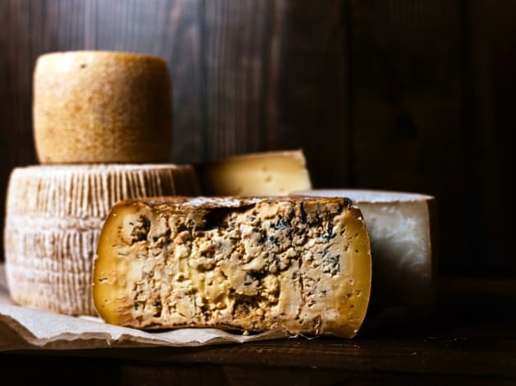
Operator: What is the distance between the camera and the wedge of cheese at (235, 265), in cm? Number only.
Robot: 75.9
Operator: What's the z-distance of the small round cheese at (71, 226) from the camera, in cm? Number only.
Robot: 84.0
Operator: the small round cheese at (71, 226), width
(in cm) Number only.
Robot: 15.9
Operator: The cream colored cheese at (101, 108) width, in cm? Number only.
Robot: 11.3
Operator: How long is the wedge of cheese at (235, 265) at its longest point, in cm? Number only.
Robot: 19.6
